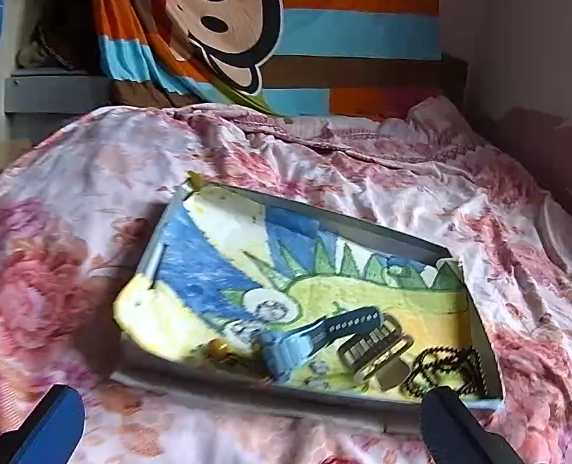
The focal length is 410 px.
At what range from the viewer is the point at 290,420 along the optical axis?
284 mm

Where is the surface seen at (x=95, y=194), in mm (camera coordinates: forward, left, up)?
(444, 225, 48)

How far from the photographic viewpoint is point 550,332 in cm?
44.3

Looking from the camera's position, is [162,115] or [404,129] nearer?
[162,115]

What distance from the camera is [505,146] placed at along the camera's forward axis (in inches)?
60.33

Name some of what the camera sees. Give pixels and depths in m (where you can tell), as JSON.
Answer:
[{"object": "shallow grey tray", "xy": [328, 219], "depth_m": 0.494}, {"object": "blue watch", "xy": [312, 340], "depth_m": 0.301}, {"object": "black bead necklace", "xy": [450, 365]}, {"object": "metal watch band", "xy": [374, 353]}]

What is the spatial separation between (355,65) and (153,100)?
2.845 feet

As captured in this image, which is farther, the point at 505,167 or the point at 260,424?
the point at 505,167

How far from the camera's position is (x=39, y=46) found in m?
1.117

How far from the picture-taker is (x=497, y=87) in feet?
5.257

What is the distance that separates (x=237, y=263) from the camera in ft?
1.369

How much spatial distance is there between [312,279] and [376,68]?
1.441 metres

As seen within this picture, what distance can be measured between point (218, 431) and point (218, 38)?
1467mm

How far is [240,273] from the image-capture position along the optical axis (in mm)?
406

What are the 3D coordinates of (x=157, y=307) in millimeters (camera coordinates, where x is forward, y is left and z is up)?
(320, 106, -62)

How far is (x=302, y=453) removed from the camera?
0.253 m

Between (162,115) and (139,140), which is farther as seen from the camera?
(162,115)

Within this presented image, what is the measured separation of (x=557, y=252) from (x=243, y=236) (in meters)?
0.779
